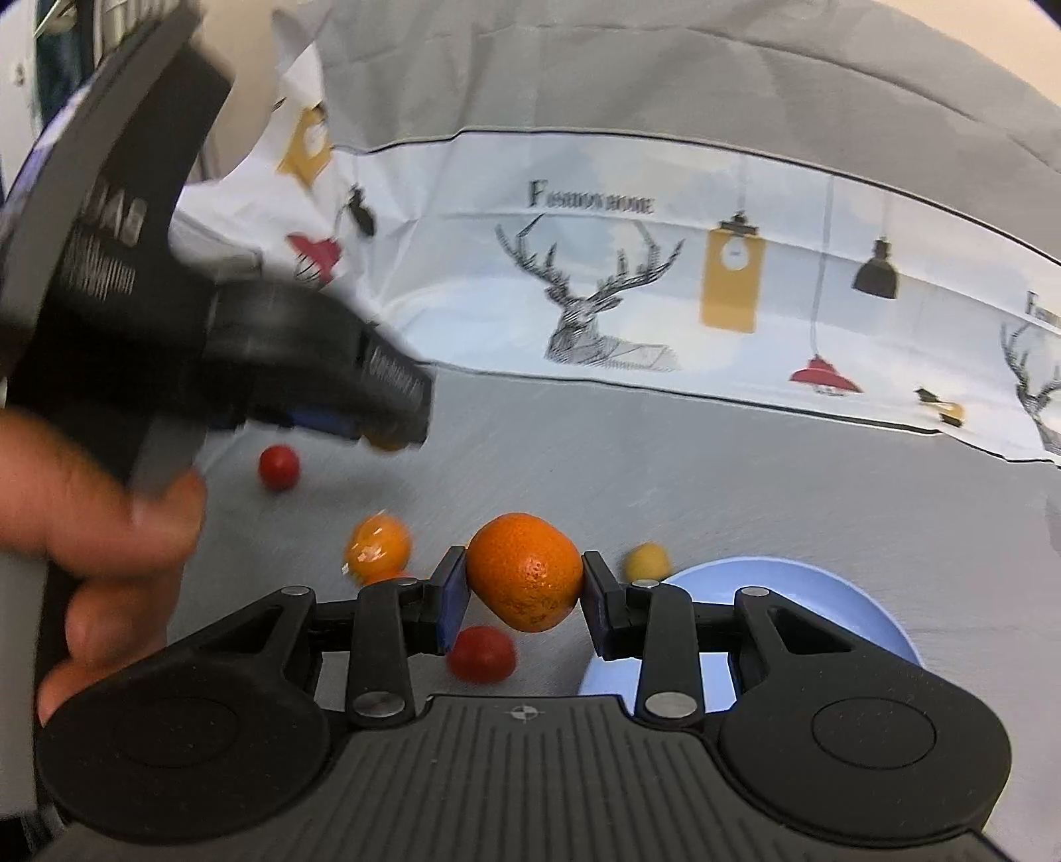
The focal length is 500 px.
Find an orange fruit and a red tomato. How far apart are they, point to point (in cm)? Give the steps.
Orange fruit: at (524, 569), depth ≈ 12.1 cm
Red tomato: at (481, 656), depth ≈ 21.8 cm
Offset in the image plane ≈ 7.1 cm
Depth offset = 21.8 − 12.1 = 9.7 cm
Straight-line distance = √(offset in the image plane² + depth offset²) = √(7.1² + 9.7²) = 12.0 cm
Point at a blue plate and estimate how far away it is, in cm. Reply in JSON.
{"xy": [819, 591], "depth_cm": 23.5}
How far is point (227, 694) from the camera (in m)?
0.052
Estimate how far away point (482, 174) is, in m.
0.454
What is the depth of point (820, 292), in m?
0.438
